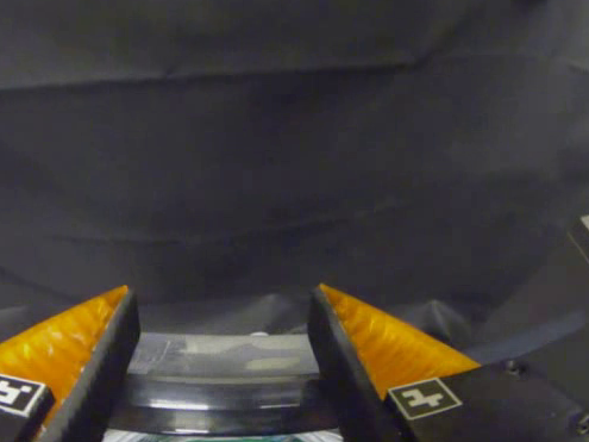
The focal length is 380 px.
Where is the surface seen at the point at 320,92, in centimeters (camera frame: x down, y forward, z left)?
(-16.7, 41.9, -3.3)

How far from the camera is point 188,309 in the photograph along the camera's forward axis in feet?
2.596

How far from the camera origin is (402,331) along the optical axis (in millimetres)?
128

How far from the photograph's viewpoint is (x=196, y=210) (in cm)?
53.8

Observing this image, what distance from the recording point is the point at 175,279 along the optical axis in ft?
2.243

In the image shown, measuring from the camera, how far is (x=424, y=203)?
642 millimetres

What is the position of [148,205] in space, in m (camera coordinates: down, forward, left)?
(-0.020, 0.512, 0.204)

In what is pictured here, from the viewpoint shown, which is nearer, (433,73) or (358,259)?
(433,73)

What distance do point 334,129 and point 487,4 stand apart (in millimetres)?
284

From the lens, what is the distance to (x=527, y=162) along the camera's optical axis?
0.627 m

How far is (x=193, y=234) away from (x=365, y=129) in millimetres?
313

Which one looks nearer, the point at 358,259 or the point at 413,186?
the point at 413,186

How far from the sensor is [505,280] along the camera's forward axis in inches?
34.38

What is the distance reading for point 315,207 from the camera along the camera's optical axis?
587 mm

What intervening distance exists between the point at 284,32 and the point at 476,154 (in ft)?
1.311

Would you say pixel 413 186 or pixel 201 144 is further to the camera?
pixel 413 186

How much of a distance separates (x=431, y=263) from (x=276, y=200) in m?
0.445
